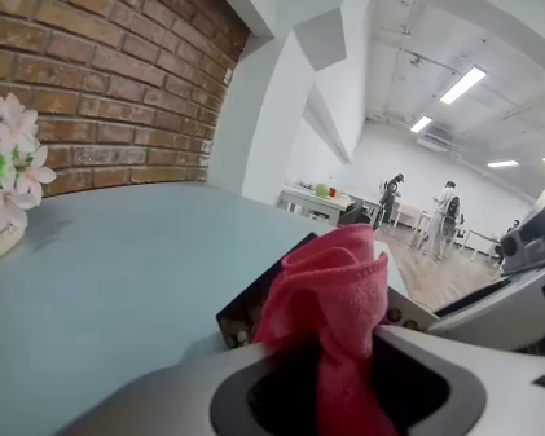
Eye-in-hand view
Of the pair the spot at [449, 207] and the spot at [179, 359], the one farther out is the spot at [449, 207].
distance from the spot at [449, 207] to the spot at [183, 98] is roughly 3742 mm
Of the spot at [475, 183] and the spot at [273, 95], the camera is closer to the spot at [273, 95].
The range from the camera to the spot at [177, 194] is 599 mm.
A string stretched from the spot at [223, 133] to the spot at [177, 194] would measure 369 mm.
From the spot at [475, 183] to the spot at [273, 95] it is 5394 mm.
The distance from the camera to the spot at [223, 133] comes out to 829 mm.
